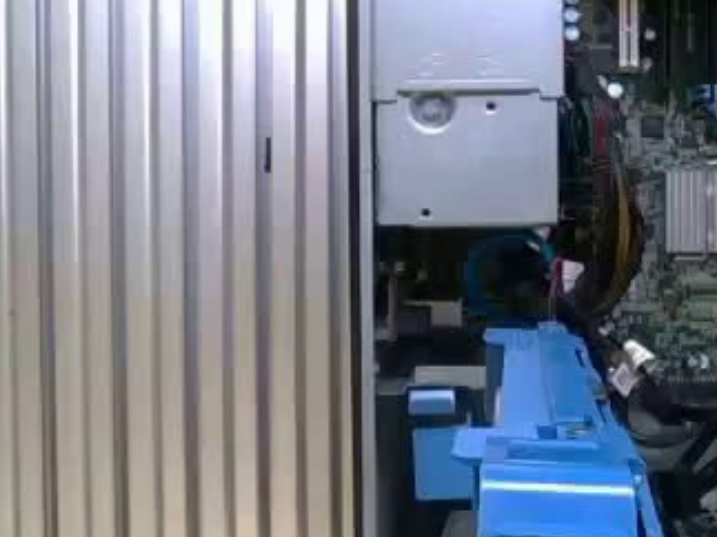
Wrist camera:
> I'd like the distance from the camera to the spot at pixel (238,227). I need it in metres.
The camera is 0.484 metres from the spot at pixel (238,227).
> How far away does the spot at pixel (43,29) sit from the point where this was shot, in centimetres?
Depth: 49.5 centimetres.
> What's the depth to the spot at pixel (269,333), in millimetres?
Looks like 483 millimetres.
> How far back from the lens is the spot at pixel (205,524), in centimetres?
48.8 centimetres.
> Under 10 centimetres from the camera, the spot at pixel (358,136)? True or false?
false
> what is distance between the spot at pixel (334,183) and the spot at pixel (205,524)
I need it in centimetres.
Straight line: 19.8 centimetres.
